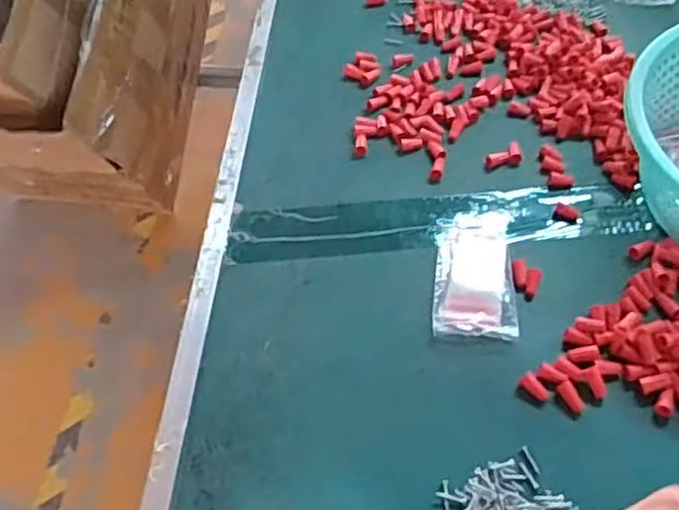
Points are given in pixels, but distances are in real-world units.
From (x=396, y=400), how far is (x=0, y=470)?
41.67 inches

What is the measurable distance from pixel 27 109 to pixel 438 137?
81.7cm

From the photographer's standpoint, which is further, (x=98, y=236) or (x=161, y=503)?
(x=98, y=236)

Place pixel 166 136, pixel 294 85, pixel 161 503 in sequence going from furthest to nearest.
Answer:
pixel 166 136, pixel 294 85, pixel 161 503

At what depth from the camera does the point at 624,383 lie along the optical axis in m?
0.544

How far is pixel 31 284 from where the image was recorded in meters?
1.546

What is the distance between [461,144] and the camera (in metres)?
0.700

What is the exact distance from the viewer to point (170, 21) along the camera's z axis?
4.697ft

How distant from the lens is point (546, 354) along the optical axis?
55.5 cm

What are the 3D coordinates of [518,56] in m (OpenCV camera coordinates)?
(0.193, -0.214, 0.757)

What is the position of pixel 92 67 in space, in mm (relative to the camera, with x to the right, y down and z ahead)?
(-429, -326, 1245)

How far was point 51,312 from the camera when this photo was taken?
1.512m

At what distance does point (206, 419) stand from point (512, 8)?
1.858 feet

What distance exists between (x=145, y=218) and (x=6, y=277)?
312mm

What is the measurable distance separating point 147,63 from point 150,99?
0.071 metres

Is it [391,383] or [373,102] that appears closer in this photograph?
[391,383]

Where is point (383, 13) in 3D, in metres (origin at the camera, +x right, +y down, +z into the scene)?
(0.051, -0.282, 0.825)

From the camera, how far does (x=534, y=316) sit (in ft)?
1.875

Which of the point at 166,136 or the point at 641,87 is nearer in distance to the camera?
the point at 641,87

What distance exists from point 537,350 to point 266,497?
23.0 cm

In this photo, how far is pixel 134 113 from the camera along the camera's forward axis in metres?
1.337

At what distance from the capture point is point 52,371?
1.434 metres

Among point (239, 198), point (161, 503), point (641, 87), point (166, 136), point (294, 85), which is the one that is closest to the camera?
point (161, 503)
